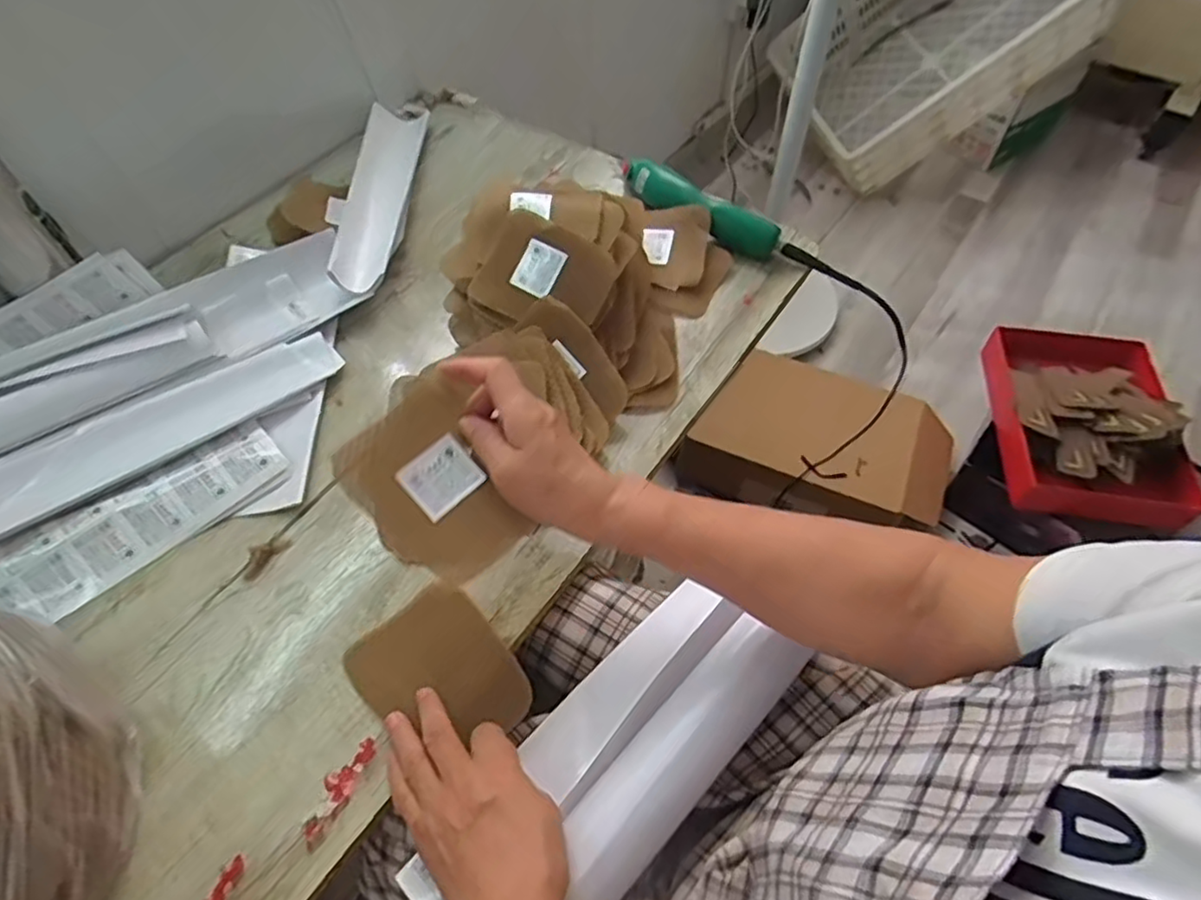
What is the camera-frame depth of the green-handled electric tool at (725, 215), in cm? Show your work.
Edges: (625, 171), (776, 249)
Physical span across the view ≈ 18.8 cm
Span in the image = √((776 - 625)² + (249 - 171)²) = 170 px
Focal length ≈ 660 px
Depth = focal length · physical span / span in the image = 660 · 18.8 / 170 = 73.0 cm
